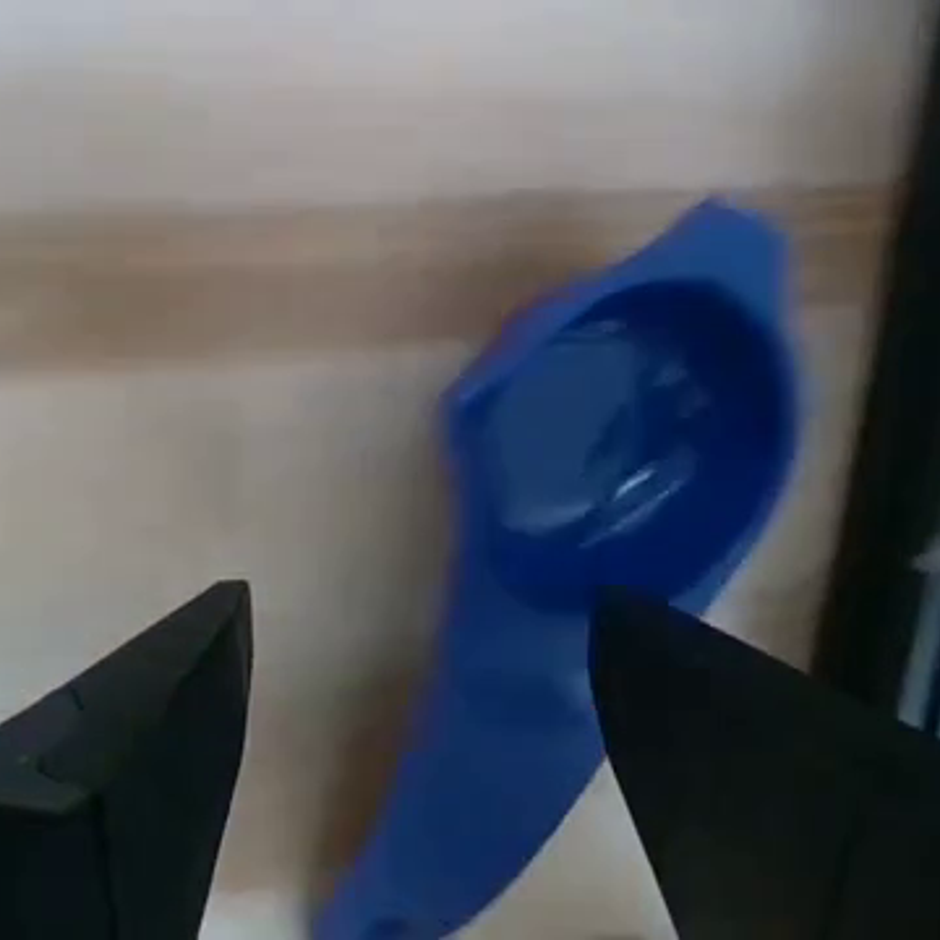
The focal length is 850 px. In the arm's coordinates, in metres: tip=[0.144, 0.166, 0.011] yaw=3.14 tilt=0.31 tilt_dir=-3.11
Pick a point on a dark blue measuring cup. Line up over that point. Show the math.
Dark blue measuring cup: at (622, 408)
Where the gripper would land: (352, 524)
Gap right in the picture ≈ 0.048 m
Gap up in the picture ≈ 0.015 m
Picture right, in the arm's axes = (cos(yaw), sin(yaw)) = (cos(3.14), sin(3.14)) = (-1.000, 0.002)
Picture up, in the arm's axes = (-sin(yaw), cos(yaw)) = (-0.002, -1.000)
Move = gap right × picture right + gap up × picture up = 0.048 × (-1.000, 0.002) + 0.015 × (-0.002, -1.000) = (-0.048, -0.015) m
Goal = tip + move = (0.144, 0.166) + (-0.048, -0.015) = (0.096, 0.151) m
Distance to move = √((-0.048)² + (-0.015)²) = 0.050 m
Lined up to begin with (within 0.02 m)? 0.050 ≥ 0.02, so no
